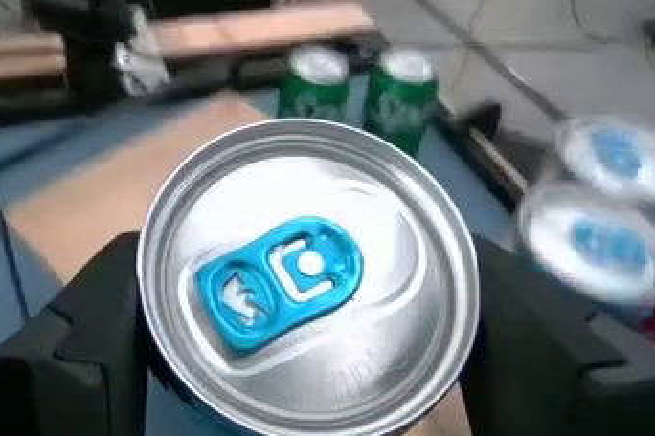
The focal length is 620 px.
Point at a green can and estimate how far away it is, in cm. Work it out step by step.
Position in the image: (403, 87)
Opposite edges: (371, 84), (434, 111)
Size in the image = sqrt((434 - 371)**2 + (111 - 84)**2) = 69 px
Actual size ~ 6.6 cm
Distance from the camera = focal length * actual size / size in the image = 620 * 6.6 / 69 = 59.3 cm
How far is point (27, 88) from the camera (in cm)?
71.7
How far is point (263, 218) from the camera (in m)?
0.096
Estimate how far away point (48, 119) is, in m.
0.677
